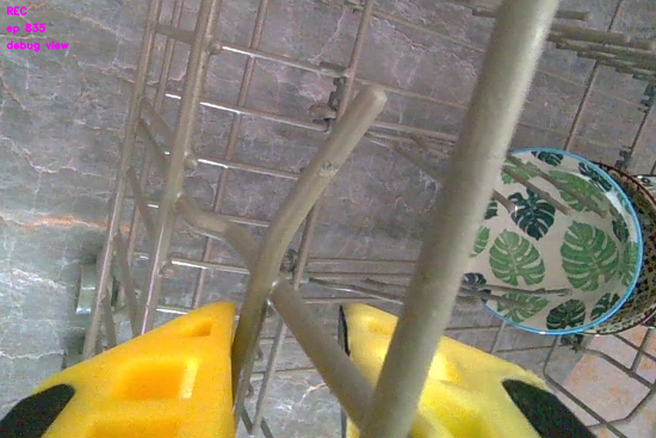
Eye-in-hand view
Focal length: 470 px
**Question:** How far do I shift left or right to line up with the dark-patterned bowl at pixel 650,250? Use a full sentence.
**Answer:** In the left-right direction, the dark-patterned bowl at pixel 650,250 is displaced from the claw by 21.6 cm right.

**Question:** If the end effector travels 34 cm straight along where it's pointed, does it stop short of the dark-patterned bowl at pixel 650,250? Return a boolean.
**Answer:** False

